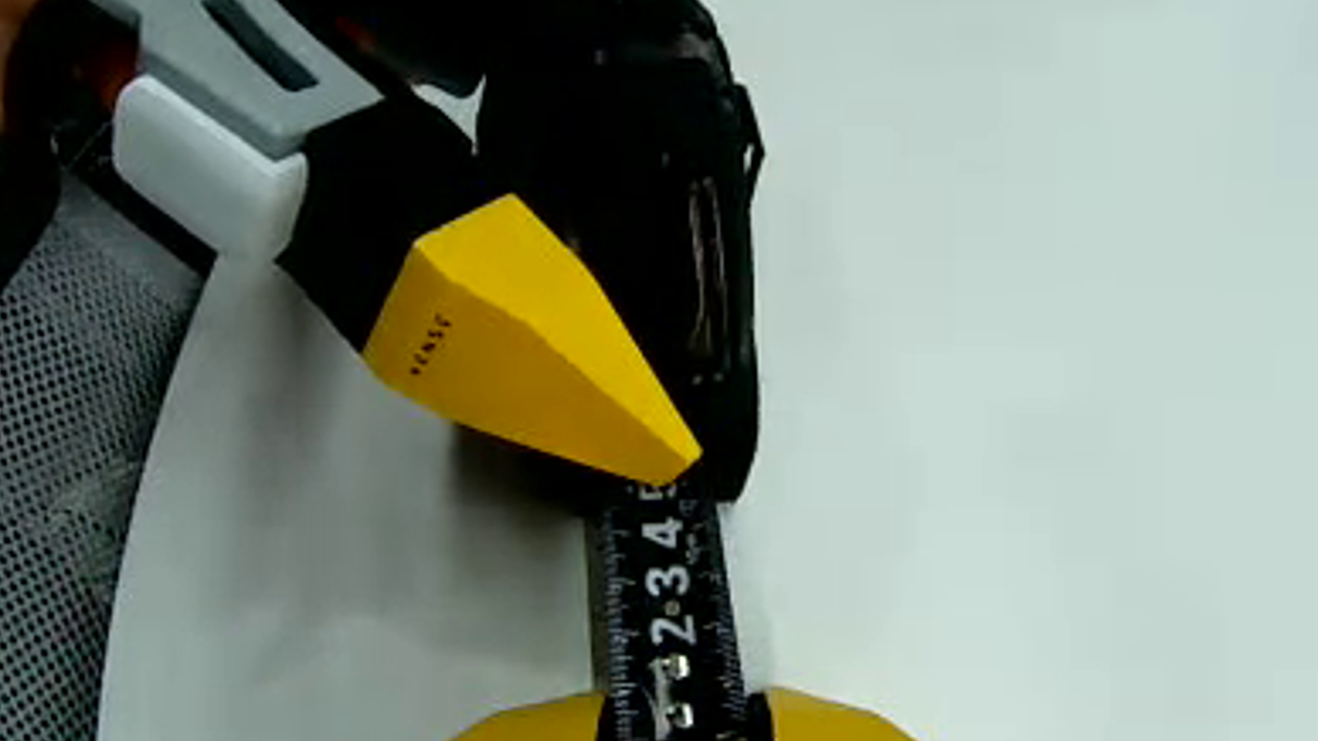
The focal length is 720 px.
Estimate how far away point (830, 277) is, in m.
0.19
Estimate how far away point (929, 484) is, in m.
0.15
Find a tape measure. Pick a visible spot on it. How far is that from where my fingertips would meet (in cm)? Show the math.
Where the fingertips would meet: pixel (705, 666), depth: about 12.5 cm
Tape measure: pixel (670, 671), depth: about 11.1 cm
Ahead = object depth - fingertip depth = 11.1 - 12.5 = -1.4 cm
Right of the fingertips: about -0.6 cm
Down from the fingertips: about -0.6 cm
Total distance = sqrt(ahead^2 + right^2 + down^2) = sqrt((-1.4)^2 + (-0.6)^2 + (-0.6)^2) = 1.6 cm
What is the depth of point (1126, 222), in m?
0.20
